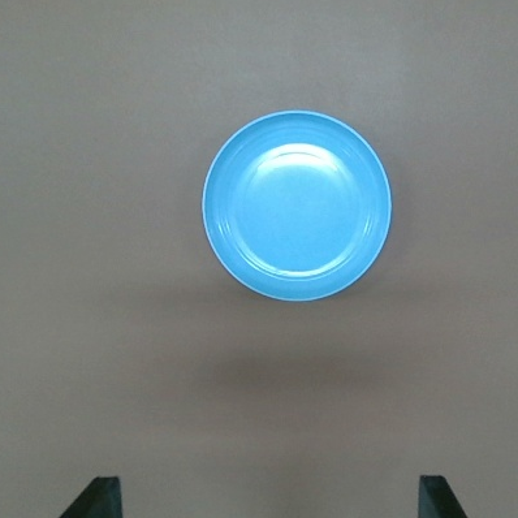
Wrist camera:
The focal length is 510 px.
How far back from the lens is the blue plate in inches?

~21.5 in.

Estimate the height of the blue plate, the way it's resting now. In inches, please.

~0.7 in.

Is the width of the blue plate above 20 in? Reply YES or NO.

NO.

